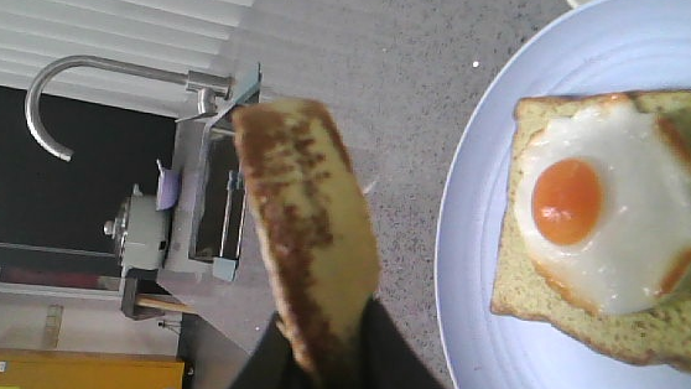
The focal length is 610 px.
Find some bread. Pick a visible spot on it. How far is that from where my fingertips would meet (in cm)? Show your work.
Where the fingertips would meet: at (335, 355), depth ~ 11.7 cm
Bread: at (307, 205), depth ~ 9.8 cm
Ahead = object depth - fingertip depth = 9.8 - 11.7 = -1.9 cm
Right of the fingertips ~ -0.5 cm
Down from the fingertips ~ -2.9 cm
Distance = sqrt(ahead**2 + right**2 + down**2) = sqrt((-1.9)**2 + (-0.5)**2 + (-2.9)**2) = 3.5 cm
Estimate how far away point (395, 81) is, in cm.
51.5
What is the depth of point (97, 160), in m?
1.962
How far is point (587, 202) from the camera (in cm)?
24.5
